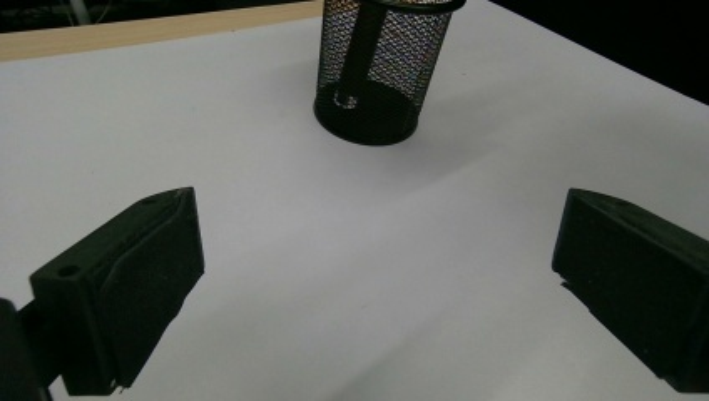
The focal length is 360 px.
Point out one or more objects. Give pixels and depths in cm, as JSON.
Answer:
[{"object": "cup", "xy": [380, 71], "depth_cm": 22.3}]

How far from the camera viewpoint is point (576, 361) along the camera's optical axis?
0.177 meters

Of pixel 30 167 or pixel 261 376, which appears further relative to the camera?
pixel 30 167

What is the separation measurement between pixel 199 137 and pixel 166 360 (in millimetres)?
147

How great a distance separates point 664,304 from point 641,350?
0.011 meters

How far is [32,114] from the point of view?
9.31 inches

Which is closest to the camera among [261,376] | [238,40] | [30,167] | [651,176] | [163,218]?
[163,218]

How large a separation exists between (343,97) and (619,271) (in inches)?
7.96

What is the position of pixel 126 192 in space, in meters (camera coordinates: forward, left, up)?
(0.205, 0.130, 0.004)

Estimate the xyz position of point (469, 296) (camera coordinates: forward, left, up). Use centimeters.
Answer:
(19.2, -6.1, -5.1)

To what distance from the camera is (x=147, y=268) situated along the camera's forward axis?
6.8 cm

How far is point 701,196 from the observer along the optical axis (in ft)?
0.934

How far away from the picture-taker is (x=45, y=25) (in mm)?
1477

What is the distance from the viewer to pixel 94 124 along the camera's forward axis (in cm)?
23.9

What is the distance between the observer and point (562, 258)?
0.283ft

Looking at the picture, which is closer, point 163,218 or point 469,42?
point 163,218

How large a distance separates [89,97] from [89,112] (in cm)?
1.9

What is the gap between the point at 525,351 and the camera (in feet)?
0.578
